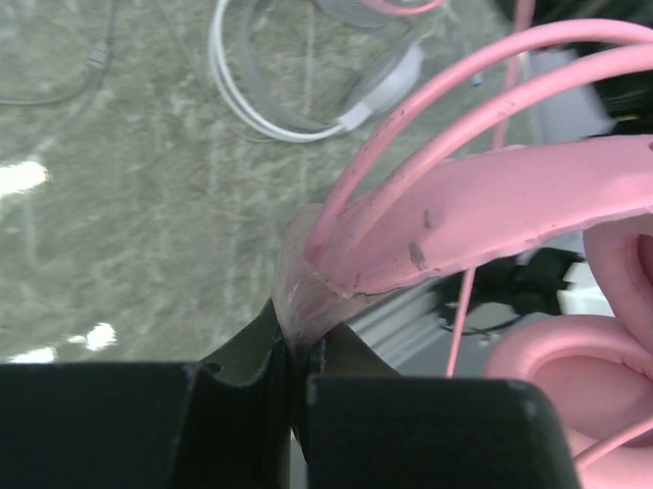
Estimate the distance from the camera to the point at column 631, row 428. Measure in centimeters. Around 17.4cm.
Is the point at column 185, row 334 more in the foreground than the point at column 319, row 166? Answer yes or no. Yes.
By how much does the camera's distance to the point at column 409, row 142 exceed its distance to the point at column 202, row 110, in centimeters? My estimate is 14.6cm.
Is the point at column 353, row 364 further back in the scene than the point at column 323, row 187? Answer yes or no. No.
